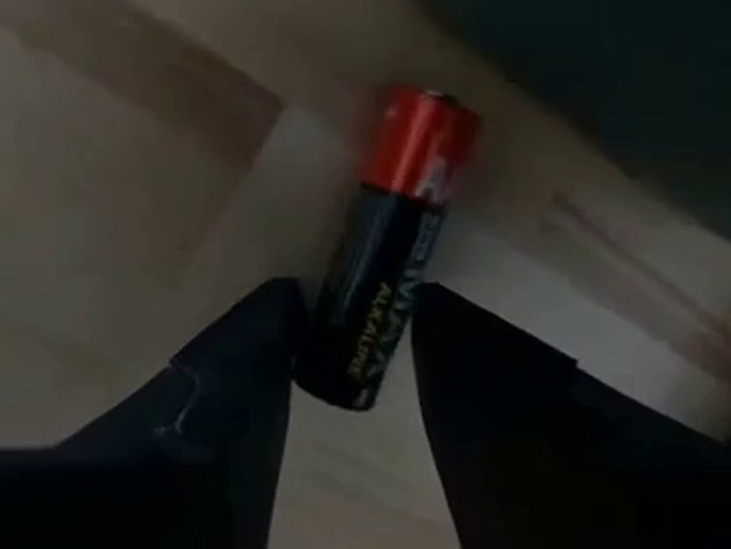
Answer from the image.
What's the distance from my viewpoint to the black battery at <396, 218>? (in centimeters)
About 9.6 centimeters from the camera.
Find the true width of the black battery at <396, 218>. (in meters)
Somewhere near 0.013 meters.
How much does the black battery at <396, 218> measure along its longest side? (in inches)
close to 1.9 inches
